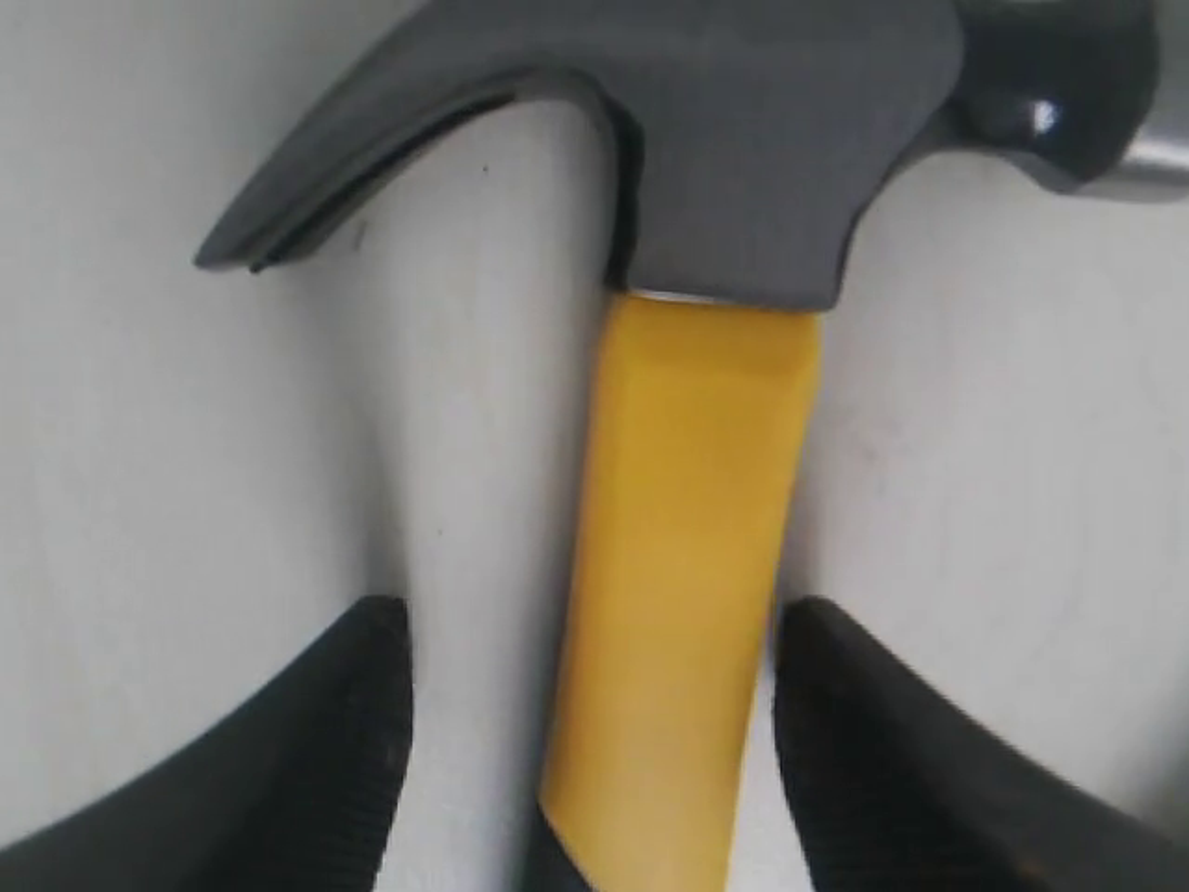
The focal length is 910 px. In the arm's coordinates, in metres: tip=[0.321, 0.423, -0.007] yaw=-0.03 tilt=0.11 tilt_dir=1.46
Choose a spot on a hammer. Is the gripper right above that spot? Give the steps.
Hammer: pixel (757, 119)
Spot straight below the gripper: (603, 666)
Offset right in the picture ≈ 0.013 m
Offset up in the picture ≈ 0.068 m
Picture right, in the arm's axes = (cos(yaw), sin(yaw)) = (cos(-0.03), sin(-0.03)) = (1.000, -0.030)
Picture up, in the arm's axes = (-sin(yaw), cos(yaw)) = (0.030, 1.000)
Move = offset right × picture right + offset up × picture up = 0.013 × (1.000, -0.030) + 0.068 × (0.030, 1.000) = (0.015, 0.068) m
New position = tip + move = (0.321, 0.423) + (0.015, 0.068) = (0.336, 0.491) m
Length of the move = √(0.015² + 0.068²) = 0.070 m
Lined up (within 0.02 m)? 0.070 ≥ 0.02, so no
